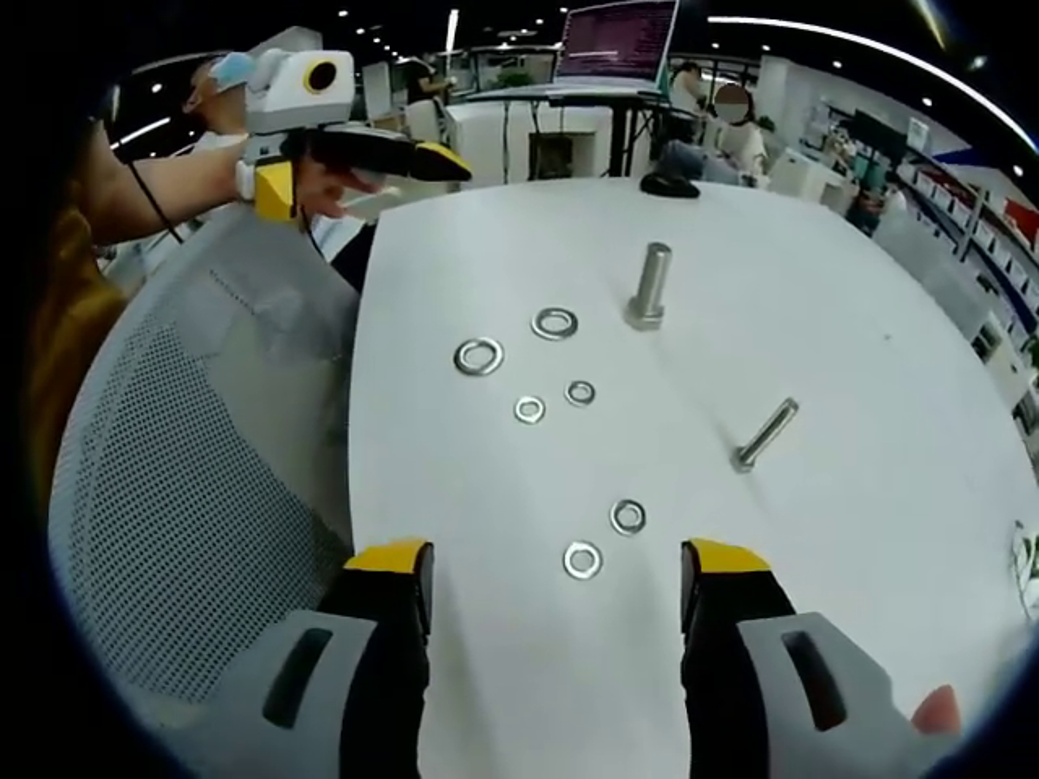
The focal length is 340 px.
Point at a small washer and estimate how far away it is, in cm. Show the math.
Location: (554, 333)
Edge pixels: (531, 323), (577, 323)
Size in pixels = 577 - 531 = 46 px
Actual size: about 3.5 cm
Depth = focal length * actual size / size in pixels = 340 * 3.5 / 46 = 25.9 cm
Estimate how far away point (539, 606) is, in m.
0.14
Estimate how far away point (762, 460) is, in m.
0.18
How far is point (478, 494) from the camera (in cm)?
17.5
